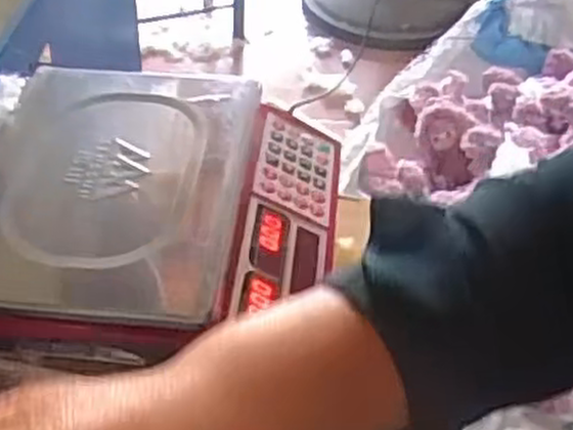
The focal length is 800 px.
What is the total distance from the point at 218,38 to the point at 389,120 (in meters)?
0.492

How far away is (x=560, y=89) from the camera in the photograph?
4.430 ft

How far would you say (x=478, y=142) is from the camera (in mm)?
1248

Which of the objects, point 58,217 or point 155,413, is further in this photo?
point 58,217

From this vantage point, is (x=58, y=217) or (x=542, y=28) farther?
(x=542, y=28)

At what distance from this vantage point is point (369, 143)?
1329 mm

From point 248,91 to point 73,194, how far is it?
20.7 cm

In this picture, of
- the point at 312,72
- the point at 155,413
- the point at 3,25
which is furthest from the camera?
the point at 312,72

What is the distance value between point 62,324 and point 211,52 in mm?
1251

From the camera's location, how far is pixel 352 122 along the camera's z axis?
1601 millimetres

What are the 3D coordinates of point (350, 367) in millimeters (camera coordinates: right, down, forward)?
(23, 56, 311)

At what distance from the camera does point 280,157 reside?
2.453 feet

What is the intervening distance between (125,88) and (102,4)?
3.266 feet

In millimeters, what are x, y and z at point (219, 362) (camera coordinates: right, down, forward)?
(-25, 52, 290)

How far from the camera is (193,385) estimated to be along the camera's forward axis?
0.282m

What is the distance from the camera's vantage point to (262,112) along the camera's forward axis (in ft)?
2.549

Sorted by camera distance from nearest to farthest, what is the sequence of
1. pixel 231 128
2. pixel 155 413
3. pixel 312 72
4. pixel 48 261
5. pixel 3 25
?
pixel 155 413, pixel 48 261, pixel 231 128, pixel 3 25, pixel 312 72

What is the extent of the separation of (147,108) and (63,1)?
3.266 ft

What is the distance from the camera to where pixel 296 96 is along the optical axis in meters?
1.687

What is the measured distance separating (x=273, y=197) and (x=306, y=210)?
0.110 ft

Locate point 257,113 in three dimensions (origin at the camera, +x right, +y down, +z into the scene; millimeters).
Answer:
(-30, -100, 758)

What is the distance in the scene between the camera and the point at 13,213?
632 mm

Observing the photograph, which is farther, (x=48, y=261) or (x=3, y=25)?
(x=3, y=25)
